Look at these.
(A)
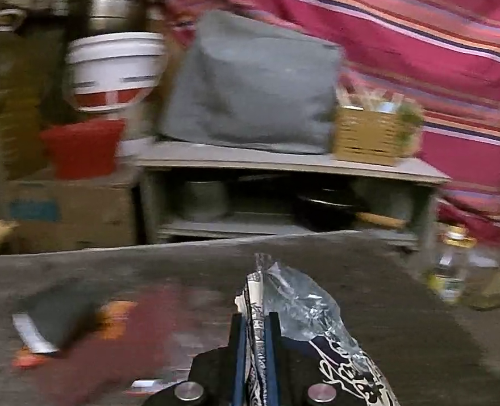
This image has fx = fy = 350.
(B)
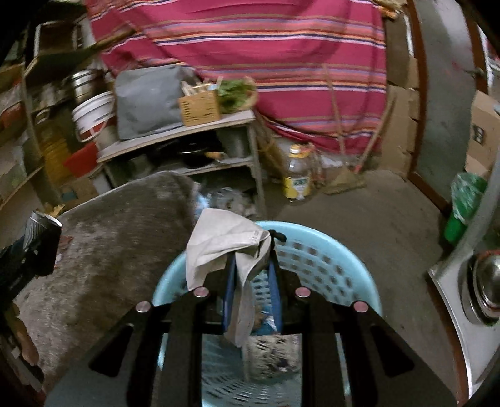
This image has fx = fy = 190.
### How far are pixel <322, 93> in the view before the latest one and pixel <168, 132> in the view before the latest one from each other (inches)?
~18.2 inches

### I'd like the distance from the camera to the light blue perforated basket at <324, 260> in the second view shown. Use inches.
It's roughly 9.6 inches from the lens.

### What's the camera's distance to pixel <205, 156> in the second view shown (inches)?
Estimated at 31.5 inches.

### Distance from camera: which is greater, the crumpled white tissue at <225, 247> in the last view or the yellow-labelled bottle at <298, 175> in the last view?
It's the yellow-labelled bottle.

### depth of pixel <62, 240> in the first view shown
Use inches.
About 29.9 inches.

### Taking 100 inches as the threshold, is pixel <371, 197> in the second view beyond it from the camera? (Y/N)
N

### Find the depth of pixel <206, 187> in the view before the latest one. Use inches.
36.9 inches or so.

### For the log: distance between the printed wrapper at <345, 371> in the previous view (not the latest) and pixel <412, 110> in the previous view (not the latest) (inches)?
They're about 40.8 inches apart.

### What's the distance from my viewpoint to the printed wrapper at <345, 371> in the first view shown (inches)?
Close to 4.4 inches.

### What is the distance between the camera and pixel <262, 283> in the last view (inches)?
Maybe 13.0 inches.

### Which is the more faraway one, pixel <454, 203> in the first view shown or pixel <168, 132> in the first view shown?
Pixel <454, 203> in the first view shown is the farther one.

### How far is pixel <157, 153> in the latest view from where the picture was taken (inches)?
The depth is 35.6 inches.

